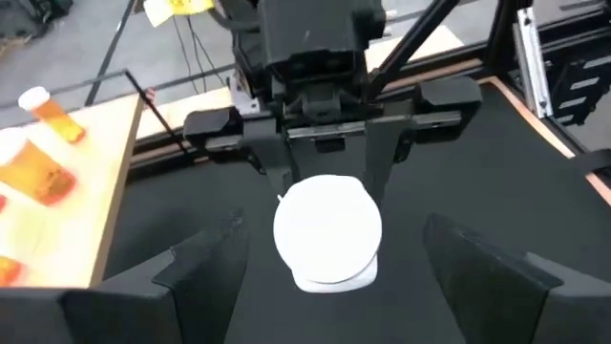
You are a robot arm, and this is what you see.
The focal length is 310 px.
Straight-line range from the fingertips to the white cap at pixel [327, 220]: 0.004 m.
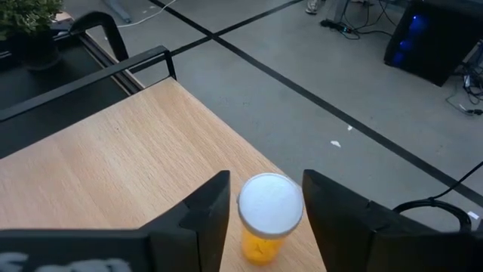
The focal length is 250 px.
Straight-line range from the fingertips to the white cap: 0.014 m.
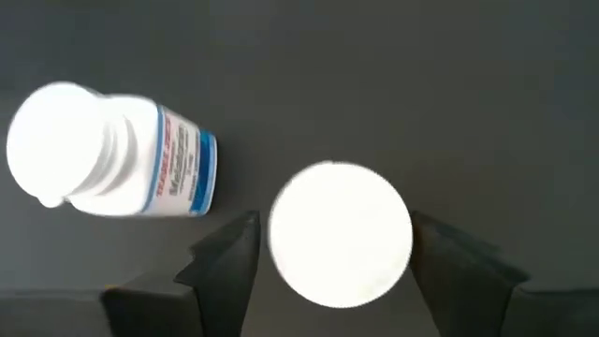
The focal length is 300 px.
Straight-line range from the fingertips to the white bottle: 0.081 m.
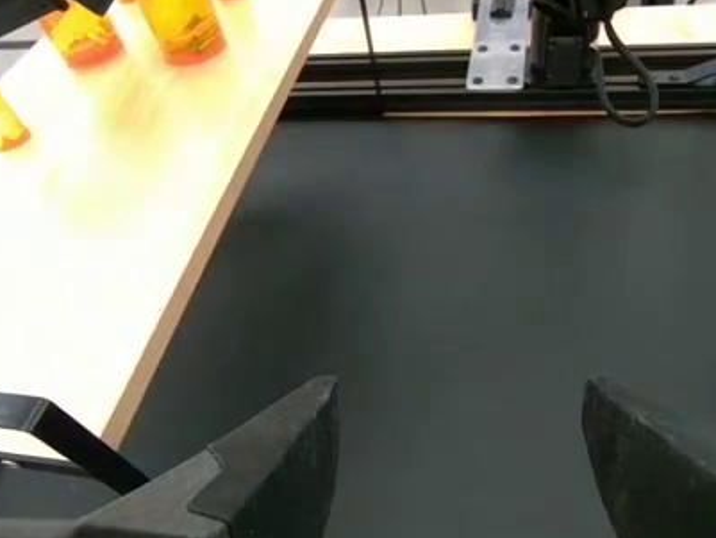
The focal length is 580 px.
Straight-line range from the fingertips to the orange bottle at pixel [77, 29]: 0.361 m.
